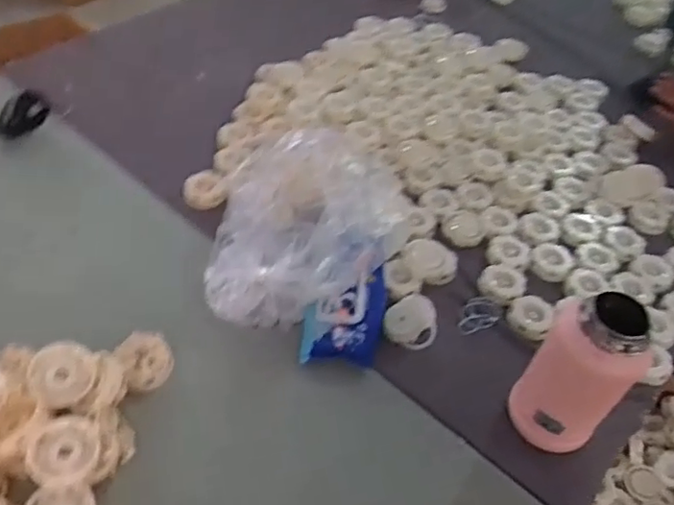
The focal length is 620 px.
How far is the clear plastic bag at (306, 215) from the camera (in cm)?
87.0
